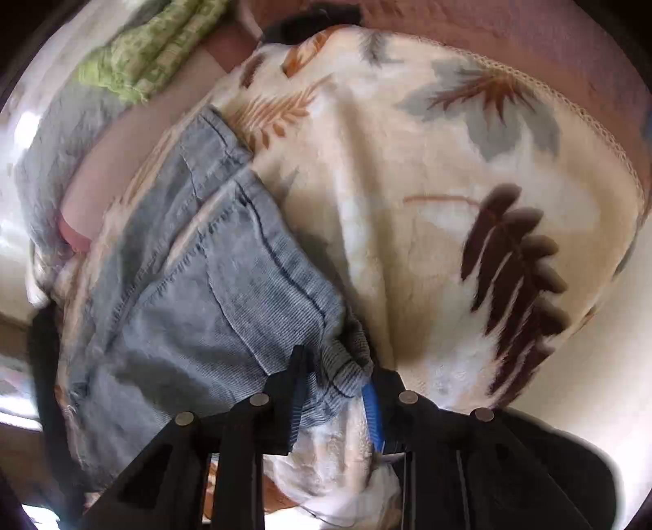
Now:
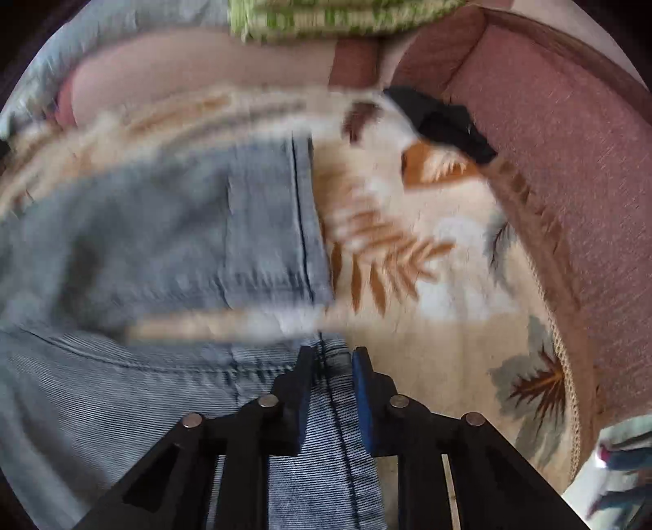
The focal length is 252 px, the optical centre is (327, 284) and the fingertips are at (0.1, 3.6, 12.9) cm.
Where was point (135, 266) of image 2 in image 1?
[158, 231]
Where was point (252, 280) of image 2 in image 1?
[205, 179]
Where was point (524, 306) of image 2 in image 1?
[420, 60]
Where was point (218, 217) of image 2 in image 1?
[186, 178]
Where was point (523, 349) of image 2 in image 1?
[432, 78]
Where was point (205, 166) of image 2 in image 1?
[172, 168]
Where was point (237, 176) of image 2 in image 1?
[186, 154]
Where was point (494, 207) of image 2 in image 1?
[363, 33]
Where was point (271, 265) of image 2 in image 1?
[212, 167]
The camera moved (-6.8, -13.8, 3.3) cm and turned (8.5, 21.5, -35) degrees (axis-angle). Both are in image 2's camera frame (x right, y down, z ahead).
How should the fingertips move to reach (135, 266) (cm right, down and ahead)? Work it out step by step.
Same point in image 1: (158, 231)
Lens distortion: too large to triangulate
Depth ≈ 13.5 cm
Right of the camera ≈ -13.2 cm
Down from the camera ≈ -1.2 cm
Offset = (right, down, depth) - fingertips = (-13.2, -1.2, 13.5) - (0.1, 3.6, 12.9) = (-13.3, -4.8, 0.6) cm
Between the fingers? no
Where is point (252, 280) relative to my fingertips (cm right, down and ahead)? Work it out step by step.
Same point in image 1: (205, 179)
Lens distortion: too large to triangulate
Depth ≈ 14.3 cm
Right of the camera = (x - centre x) × depth / focal length = (252 - 327) × 14.3 / 252 = -4.3 cm
Down from the camera = (y - centre y) × depth / focal length = (280 - 284) × 14.3 / 252 = -0.2 cm
Offset = (right, down, depth) - fingertips = (-4.3, -0.2, 14.3) - (0.1, 3.6, 12.9) = (-4.4, -3.8, 1.4) cm
Between the fingers? no
